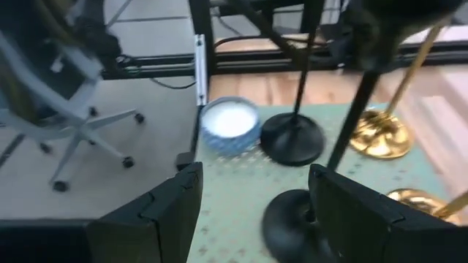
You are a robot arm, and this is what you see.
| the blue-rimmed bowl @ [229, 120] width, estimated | 5.8 centimeters. |
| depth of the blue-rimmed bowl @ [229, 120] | 23.5 centimeters. |
